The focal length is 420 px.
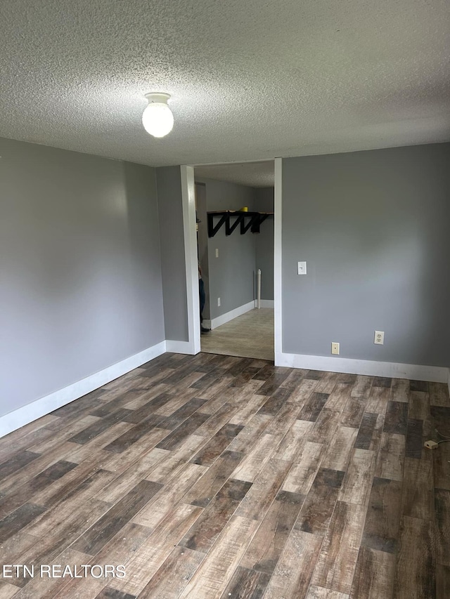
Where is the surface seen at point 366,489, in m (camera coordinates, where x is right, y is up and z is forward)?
(0.78, -1.04, 2.30)

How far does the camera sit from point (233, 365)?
14.6ft

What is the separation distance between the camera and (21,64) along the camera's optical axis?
164 centimetres

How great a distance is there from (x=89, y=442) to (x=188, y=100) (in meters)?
2.27

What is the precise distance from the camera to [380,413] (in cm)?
323

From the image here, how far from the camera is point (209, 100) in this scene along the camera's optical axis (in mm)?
2189

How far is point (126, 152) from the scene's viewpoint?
363 cm

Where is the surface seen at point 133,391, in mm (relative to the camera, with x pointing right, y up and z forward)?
(-820, -829, 3791)

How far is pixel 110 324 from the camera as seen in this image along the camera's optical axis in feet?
13.1

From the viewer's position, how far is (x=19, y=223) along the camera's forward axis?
3045mm

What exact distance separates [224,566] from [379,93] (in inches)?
92.6

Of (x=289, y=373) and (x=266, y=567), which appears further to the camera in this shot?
(x=289, y=373)

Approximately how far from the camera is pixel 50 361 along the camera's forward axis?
3.36 metres

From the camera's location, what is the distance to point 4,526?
6.83 ft

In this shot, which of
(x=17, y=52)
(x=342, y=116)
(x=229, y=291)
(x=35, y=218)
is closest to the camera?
(x=17, y=52)

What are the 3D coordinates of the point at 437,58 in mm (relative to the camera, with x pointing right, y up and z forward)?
(853, 968, 1689)

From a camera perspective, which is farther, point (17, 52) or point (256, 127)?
point (256, 127)

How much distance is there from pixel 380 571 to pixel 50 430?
2350mm

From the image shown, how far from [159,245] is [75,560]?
11.0 ft

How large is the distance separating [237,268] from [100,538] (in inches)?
202

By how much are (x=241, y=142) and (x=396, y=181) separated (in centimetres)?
144

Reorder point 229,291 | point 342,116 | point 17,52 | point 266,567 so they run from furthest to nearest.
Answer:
point 229,291 → point 342,116 → point 266,567 → point 17,52

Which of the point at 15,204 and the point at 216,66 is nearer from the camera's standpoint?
the point at 216,66
